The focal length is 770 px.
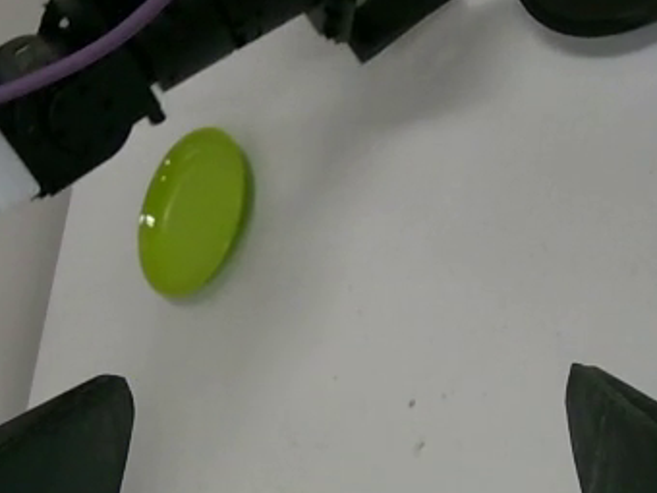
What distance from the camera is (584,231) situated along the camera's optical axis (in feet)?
1.337

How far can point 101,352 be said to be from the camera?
0.746 meters

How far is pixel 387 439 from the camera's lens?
0.470 metres

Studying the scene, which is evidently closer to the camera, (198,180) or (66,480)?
(66,480)

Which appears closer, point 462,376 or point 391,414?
point 462,376

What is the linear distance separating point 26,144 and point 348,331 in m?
0.234

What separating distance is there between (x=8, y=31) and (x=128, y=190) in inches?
10.17

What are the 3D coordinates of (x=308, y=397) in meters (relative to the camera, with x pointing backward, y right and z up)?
(-0.529, -0.014, -0.105)

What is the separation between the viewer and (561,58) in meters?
0.445

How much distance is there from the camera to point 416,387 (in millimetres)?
463

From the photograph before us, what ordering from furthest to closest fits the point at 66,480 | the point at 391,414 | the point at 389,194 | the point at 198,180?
the point at 198,180 > the point at 389,194 > the point at 391,414 > the point at 66,480

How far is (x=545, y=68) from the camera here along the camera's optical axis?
45.1 centimetres

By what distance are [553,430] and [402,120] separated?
23.6 centimetres

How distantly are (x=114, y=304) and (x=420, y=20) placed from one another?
0.416 metres

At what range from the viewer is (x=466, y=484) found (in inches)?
16.61

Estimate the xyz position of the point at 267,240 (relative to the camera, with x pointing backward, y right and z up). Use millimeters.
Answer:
(-601, -46, 4)

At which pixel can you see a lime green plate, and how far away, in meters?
(196, 211), 0.675 meters

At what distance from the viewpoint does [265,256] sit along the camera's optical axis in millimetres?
599
